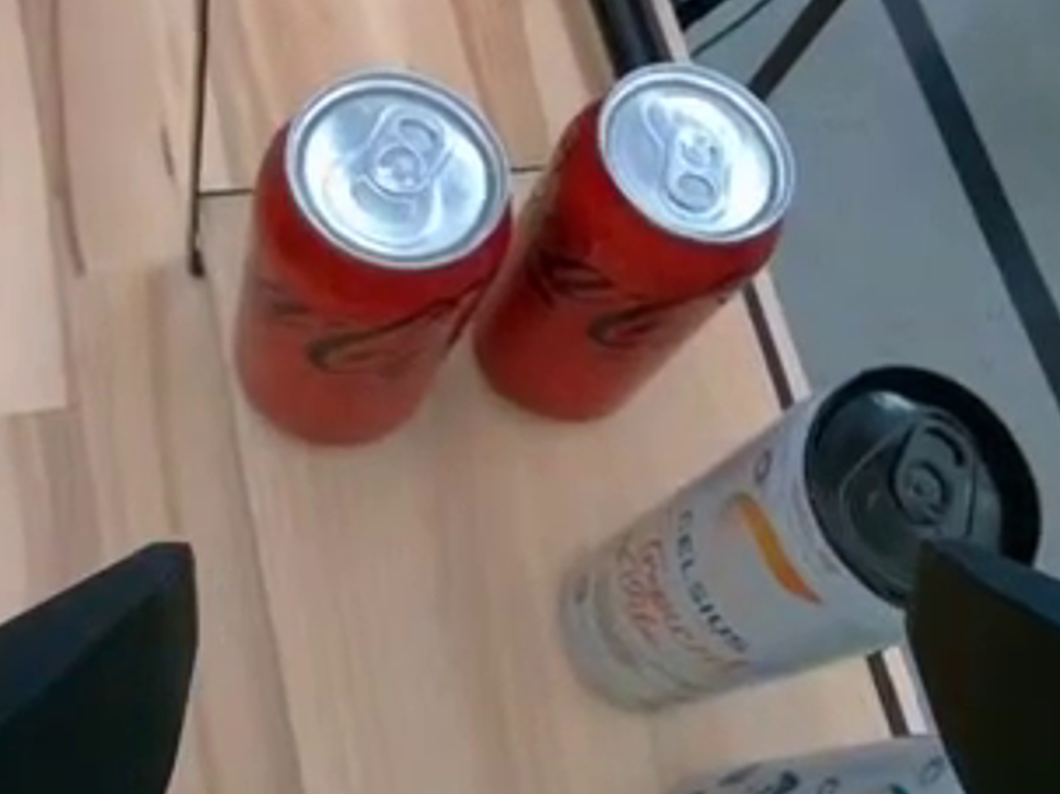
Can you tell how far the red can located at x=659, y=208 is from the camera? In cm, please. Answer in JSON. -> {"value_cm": 28.6}
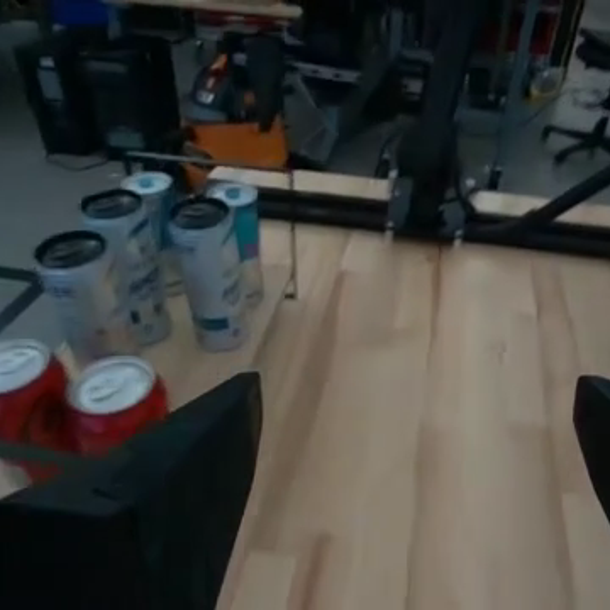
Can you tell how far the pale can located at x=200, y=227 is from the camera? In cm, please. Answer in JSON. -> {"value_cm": 48.3}
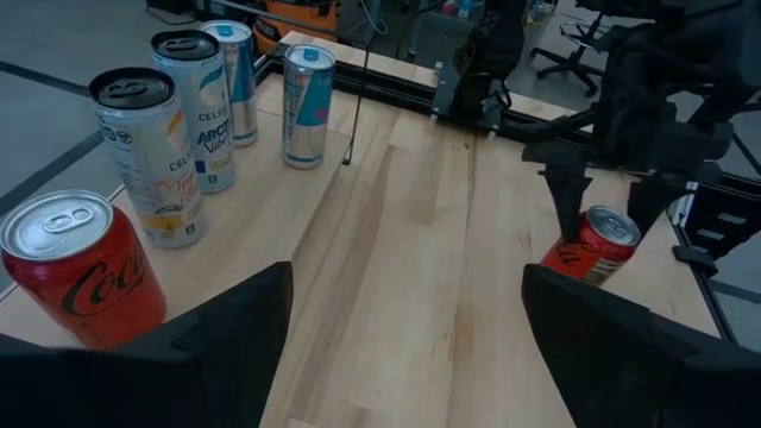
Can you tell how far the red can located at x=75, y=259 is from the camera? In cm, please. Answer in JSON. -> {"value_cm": 21.5}
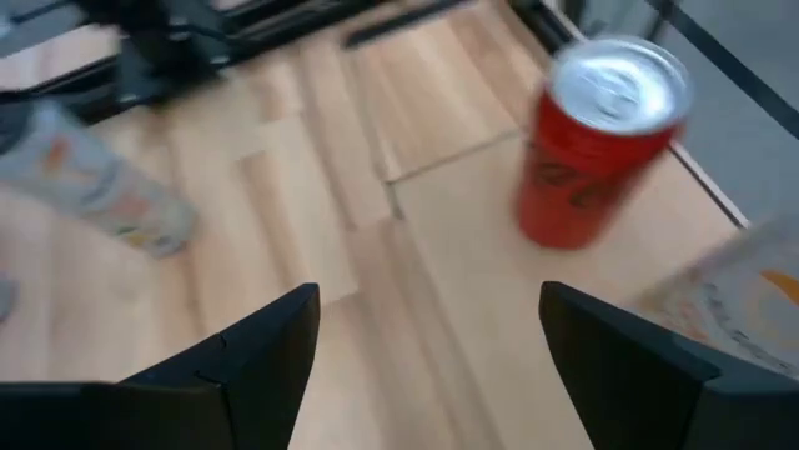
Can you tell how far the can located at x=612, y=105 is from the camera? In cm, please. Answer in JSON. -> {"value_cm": 17.3}
